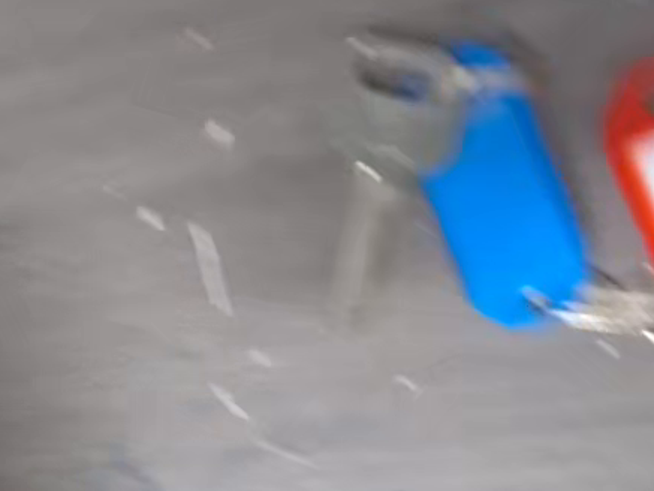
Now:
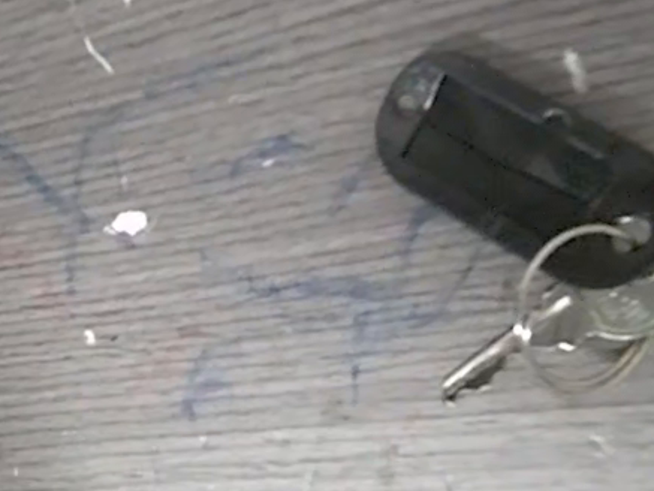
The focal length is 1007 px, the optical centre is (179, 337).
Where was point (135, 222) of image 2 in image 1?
out of view
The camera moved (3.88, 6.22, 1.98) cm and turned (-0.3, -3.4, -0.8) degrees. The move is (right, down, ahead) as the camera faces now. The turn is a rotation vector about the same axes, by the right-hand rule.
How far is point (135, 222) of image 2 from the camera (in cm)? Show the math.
In image 1: out of view, so can't triangulate
Depth ≈ 19.6 cm
